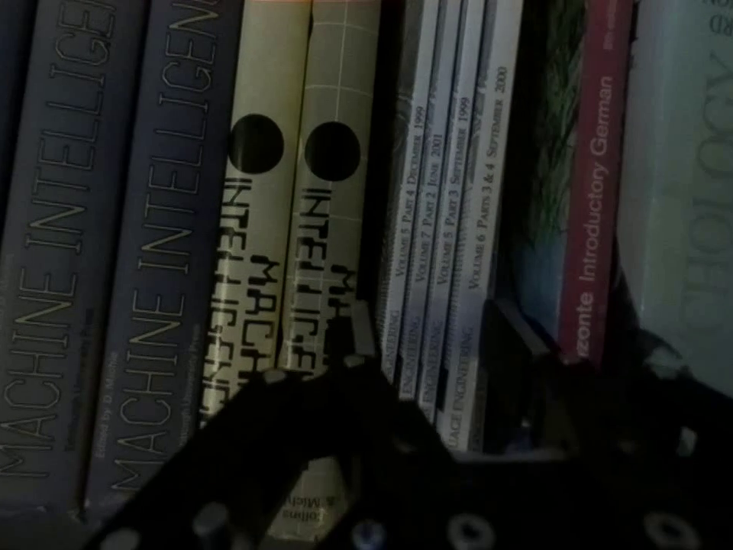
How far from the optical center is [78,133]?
0.618ft

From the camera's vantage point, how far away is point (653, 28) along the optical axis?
0.173 metres

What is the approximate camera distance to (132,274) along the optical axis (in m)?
0.195

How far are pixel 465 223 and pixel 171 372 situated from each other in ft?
0.407

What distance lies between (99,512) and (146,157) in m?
0.137

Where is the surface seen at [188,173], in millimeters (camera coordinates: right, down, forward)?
(-70, -40, 199)

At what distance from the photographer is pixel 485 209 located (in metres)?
0.179

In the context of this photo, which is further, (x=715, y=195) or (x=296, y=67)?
(x=296, y=67)

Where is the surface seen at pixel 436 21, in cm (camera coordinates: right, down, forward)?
(2.4, -8.7, 18.2)

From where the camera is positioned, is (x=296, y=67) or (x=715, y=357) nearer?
(x=715, y=357)

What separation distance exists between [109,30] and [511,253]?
0.567ft

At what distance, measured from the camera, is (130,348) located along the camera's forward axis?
0.195 metres

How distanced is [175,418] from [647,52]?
209mm

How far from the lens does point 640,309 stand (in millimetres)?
167

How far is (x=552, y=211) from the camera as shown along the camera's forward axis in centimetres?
17.8

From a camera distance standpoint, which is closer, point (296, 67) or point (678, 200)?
point (678, 200)

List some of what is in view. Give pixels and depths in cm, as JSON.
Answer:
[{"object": "red-spined book", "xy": [598, 153], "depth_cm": 17.4}]

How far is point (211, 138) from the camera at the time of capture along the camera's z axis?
202 millimetres
